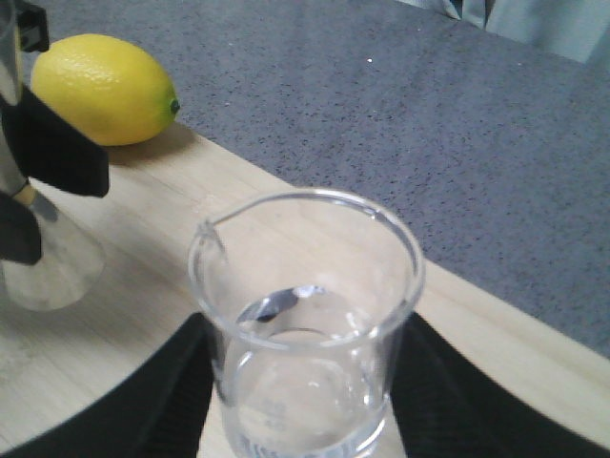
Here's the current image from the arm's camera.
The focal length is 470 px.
The camera is separated from point (x=567, y=339) by 23.2 centimetres.
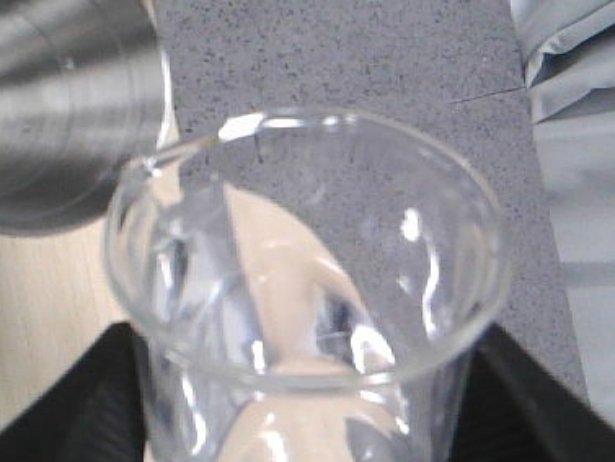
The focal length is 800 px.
The camera is separated from point (x=508, y=115) by 54.5 centimetres.
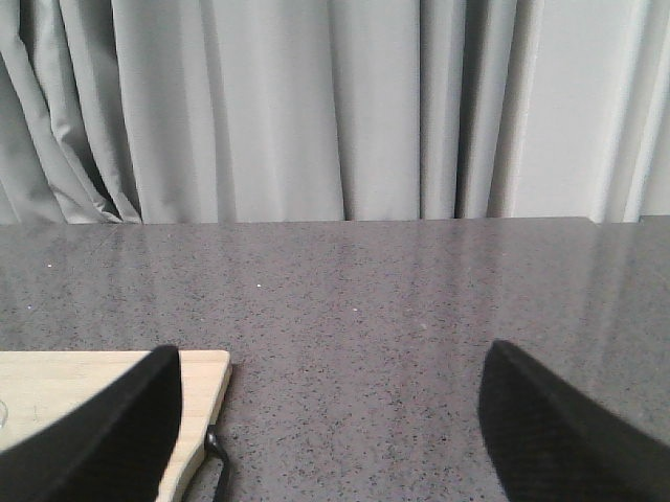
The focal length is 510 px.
The camera is separated from point (x=213, y=95) by 70.8 centimetres.
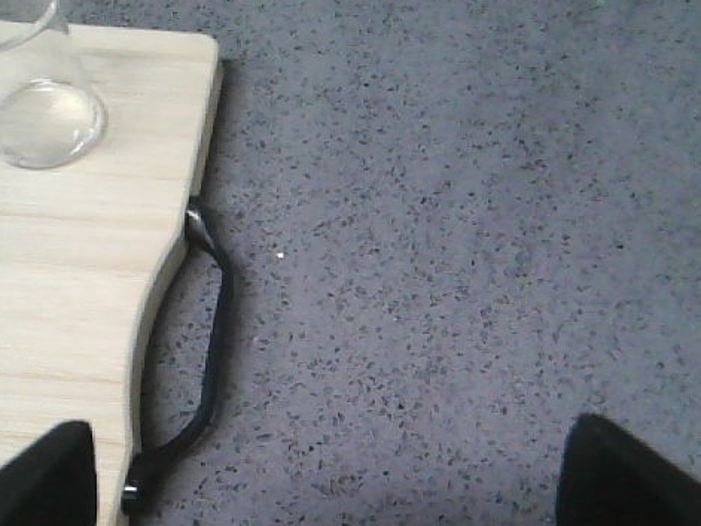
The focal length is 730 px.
The camera is separated from point (x=216, y=54) by 30.4 centimetres.
